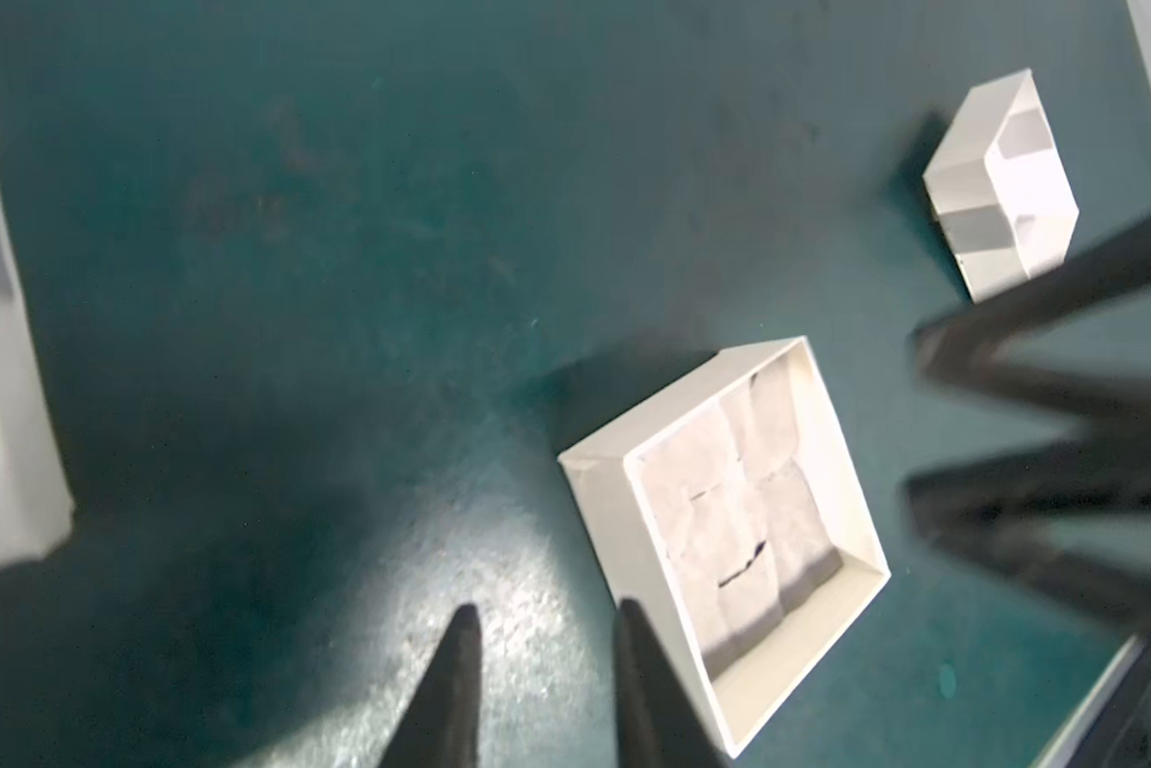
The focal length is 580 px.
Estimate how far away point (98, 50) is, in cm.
12.2
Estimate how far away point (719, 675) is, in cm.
15.5
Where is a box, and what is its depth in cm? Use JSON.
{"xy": [615, 466], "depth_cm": 13.5}
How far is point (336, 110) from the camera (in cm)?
14.4
